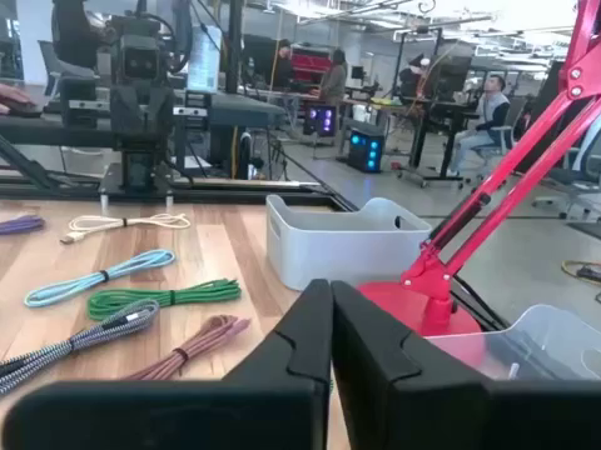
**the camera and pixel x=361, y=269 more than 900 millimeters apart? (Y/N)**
N.

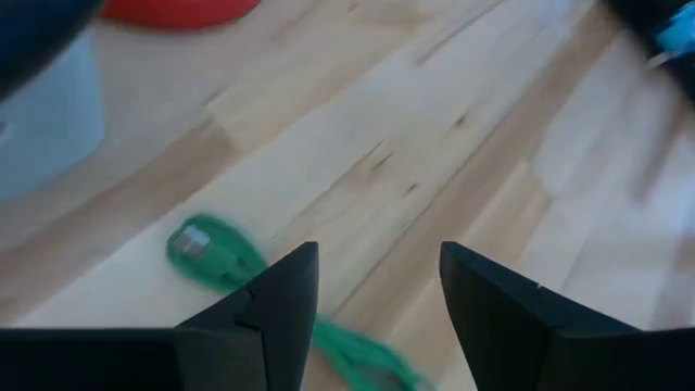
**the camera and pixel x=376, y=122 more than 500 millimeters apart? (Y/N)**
N.

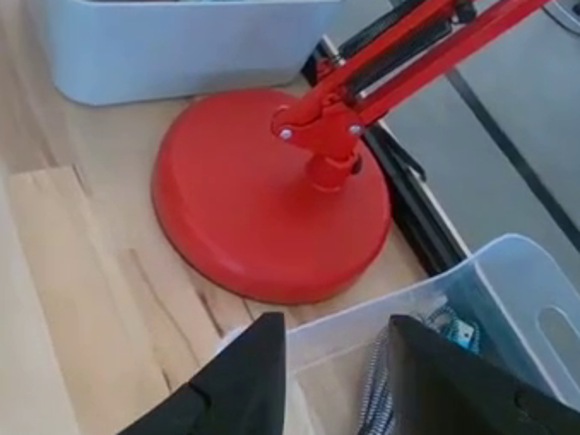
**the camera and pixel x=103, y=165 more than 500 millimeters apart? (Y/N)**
N.

